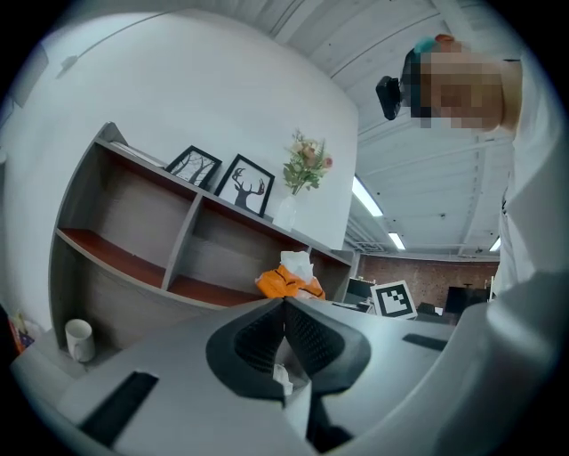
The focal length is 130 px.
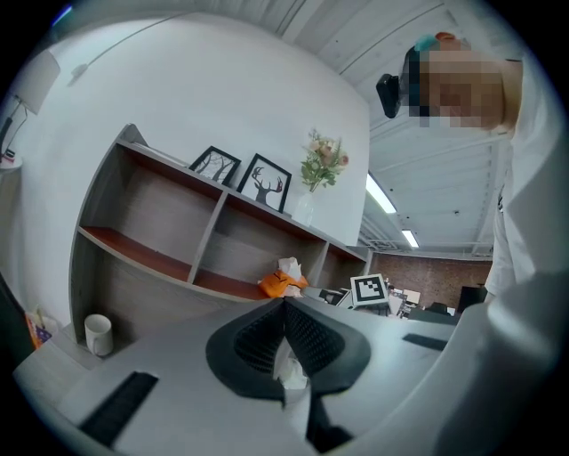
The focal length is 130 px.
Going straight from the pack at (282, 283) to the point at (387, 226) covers 400.1 centimetres.
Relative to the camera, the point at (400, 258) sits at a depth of 382.0 centimetres.
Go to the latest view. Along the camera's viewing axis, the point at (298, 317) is 8.7 centimetres out.
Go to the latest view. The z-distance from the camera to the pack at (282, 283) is 33.4 centimetres.
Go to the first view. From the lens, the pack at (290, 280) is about 25.8 centimetres away.
